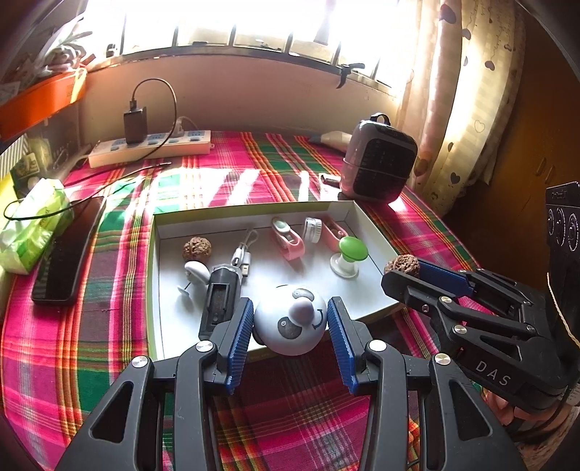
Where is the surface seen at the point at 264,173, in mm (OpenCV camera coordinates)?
(-42, -120, 353)

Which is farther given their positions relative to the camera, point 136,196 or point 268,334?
point 136,196

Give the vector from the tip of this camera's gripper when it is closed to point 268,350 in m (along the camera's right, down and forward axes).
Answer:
(-0.014, 0.035, 0.007)

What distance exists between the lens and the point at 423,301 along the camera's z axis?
110mm

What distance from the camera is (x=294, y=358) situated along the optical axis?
0.541 feet

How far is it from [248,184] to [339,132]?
32.8 centimetres

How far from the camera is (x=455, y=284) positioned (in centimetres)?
13.1

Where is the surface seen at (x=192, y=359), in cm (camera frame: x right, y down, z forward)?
(-3.5, 4.1, 6.8)

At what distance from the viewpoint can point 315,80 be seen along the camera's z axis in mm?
466

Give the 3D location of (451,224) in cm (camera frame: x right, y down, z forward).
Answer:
(79.3, -10.7, 88.2)

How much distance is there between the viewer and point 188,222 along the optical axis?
21.3 centimetres

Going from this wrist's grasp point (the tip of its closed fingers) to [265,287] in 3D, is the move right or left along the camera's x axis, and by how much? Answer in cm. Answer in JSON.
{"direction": "left", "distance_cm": 2.2}

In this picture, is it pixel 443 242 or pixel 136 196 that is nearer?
pixel 136 196

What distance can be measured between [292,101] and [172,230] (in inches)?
18.77

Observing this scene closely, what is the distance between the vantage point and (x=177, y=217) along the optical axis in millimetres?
203

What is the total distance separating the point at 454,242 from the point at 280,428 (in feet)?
1.42

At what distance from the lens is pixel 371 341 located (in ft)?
0.26

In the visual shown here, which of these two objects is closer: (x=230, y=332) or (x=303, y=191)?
(x=230, y=332)

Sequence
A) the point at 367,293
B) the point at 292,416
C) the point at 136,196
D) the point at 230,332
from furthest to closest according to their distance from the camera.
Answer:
the point at 136,196 > the point at 367,293 > the point at 292,416 > the point at 230,332

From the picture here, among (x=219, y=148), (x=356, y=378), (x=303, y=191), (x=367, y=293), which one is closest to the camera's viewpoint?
(x=356, y=378)

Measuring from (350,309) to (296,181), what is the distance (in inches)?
8.99

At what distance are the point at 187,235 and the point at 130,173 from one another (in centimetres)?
20.2

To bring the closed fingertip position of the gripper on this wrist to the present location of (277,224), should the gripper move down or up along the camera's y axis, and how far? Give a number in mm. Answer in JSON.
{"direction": "up", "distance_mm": 58}

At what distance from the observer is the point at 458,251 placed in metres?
0.34

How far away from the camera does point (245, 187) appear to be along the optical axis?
31.1 centimetres

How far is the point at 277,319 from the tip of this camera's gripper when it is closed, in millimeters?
21

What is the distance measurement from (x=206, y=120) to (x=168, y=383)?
56.0 centimetres
